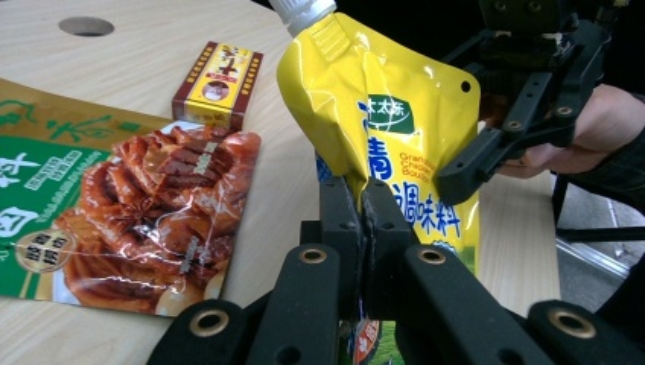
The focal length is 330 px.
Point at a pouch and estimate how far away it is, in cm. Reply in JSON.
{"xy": [381, 128], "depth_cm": 13.4}
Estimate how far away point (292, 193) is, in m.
0.253
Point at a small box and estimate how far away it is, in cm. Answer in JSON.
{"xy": [216, 72], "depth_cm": 30.4}
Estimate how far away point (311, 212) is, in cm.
24.5
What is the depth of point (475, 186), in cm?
16.3
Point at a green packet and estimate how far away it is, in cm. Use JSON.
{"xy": [37, 189], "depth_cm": 19.3}
